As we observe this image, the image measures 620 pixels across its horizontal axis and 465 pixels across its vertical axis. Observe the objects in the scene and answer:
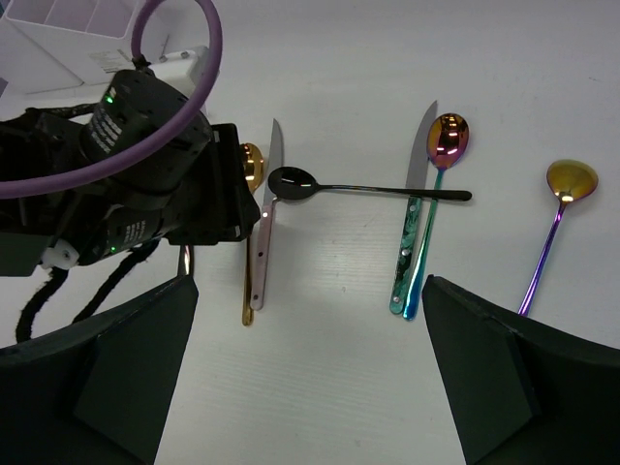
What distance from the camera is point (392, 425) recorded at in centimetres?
31.2

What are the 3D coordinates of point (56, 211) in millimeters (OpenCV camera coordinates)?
(-136, -11, 206)

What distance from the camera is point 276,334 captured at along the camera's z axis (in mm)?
371

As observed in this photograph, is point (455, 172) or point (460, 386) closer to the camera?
point (460, 386)

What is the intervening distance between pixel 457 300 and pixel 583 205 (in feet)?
0.968

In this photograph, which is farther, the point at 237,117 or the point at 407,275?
the point at 237,117

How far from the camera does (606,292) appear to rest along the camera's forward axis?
30.0 cm

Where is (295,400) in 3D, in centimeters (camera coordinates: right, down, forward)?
(-1.0, 15.3, 34.3)

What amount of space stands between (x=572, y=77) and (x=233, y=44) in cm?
42.5

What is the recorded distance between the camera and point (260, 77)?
508mm

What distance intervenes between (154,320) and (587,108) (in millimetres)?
423

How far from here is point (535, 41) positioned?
0.402 meters

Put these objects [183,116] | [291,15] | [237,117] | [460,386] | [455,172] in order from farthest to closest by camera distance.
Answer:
[291,15]
[237,117]
[455,172]
[183,116]
[460,386]

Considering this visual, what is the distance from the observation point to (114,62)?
1.852ft

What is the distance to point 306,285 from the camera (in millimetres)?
380

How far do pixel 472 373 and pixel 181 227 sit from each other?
25.9cm

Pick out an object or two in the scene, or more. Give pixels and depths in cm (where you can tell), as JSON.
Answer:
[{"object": "teal-handled knife", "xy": [412, 228], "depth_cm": 36.1}, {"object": "iridescent spoon", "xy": [448, 136], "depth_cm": 36.8}, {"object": "purple cable", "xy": [215, 48]}]

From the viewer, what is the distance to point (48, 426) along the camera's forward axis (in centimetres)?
6.8
